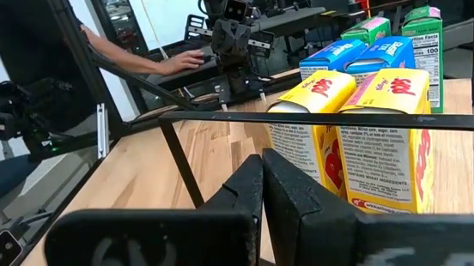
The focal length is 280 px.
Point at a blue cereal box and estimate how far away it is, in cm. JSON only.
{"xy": [339, 52], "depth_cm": 29.7}
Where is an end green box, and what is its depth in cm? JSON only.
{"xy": [422, 27], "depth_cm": 33.1}
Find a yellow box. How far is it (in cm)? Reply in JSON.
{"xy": [385, 154], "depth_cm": 15.1}
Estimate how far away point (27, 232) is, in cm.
43.4
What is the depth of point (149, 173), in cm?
53.8
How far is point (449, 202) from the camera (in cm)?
23.7
